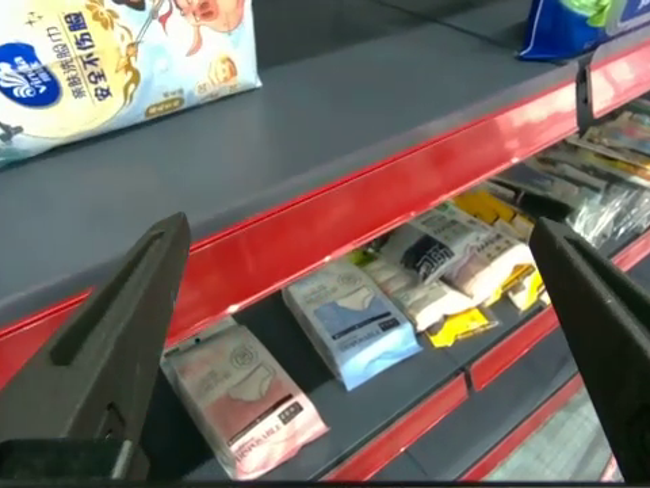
**I need to know: is the surface at 228,82 nearer the camera than the surface at 624,388 is?**
No

**The surface at 363,282 is how far from the surface at 191,434 in cm? Tell me briefly.**
Somewhere around 30.7 centimetres.

**Give me the depth of the surface at 42,79. Measure in cm. Tell me briefly.**
23.2 centimetres, roughly.

**Estimate depth: the surface at 119,302. Measure in cm. Answer in a sentence.**
The camera is 9.7 centimetres from the surface at 119,302.

**Which has more distance from the camera: the surface at 363,282 or the surface at 191,434? Tell me briefly.**
The surface at 363,282, I'd say.

